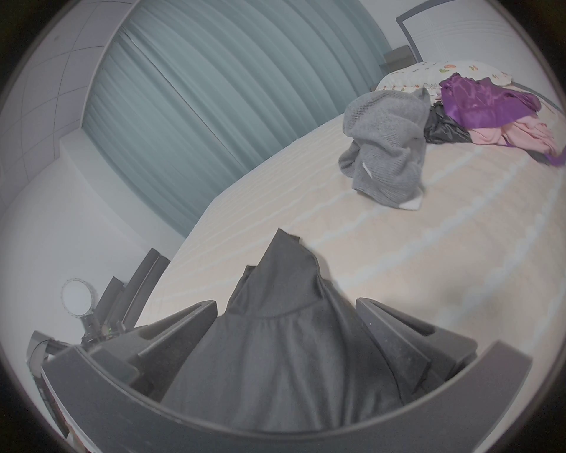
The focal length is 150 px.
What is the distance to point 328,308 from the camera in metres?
0.144

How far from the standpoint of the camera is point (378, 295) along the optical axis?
0.416 feet

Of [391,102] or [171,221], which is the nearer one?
[391,102]

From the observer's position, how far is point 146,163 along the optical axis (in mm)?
1470

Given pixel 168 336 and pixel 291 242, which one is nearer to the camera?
pixel 168 336

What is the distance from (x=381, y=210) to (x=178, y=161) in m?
1.964

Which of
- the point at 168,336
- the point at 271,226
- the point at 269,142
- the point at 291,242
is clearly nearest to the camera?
the point at 168,336

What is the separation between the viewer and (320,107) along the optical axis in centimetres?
102.5

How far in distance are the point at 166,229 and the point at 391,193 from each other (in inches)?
108.90

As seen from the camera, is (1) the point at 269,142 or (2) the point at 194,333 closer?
(2) the point at 194,333

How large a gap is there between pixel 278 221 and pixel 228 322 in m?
0.221

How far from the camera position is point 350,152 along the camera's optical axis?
28.0 centimetres

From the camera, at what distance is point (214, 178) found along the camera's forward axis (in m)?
1.547

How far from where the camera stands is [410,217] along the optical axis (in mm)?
155

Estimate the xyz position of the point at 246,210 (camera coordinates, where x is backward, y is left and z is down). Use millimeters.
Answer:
(-514, 124, -54)

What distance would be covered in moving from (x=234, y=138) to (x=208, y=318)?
1512 mm

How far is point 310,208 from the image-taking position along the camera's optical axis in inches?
11.57

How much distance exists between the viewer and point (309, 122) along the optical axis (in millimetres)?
1112

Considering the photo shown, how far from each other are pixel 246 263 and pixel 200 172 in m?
1.634

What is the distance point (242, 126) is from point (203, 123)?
1.289 feet

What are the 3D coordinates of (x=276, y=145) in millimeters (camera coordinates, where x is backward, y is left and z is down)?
(-1268, 60, -725)

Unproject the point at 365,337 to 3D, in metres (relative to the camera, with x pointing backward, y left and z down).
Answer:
(-0.100, -0.069, 0.092)

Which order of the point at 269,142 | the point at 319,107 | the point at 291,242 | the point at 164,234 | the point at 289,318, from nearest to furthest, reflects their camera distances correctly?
the point at 289,318
the point at 291,242
the point at 319,107
the point at 269,142
the point at 164,234
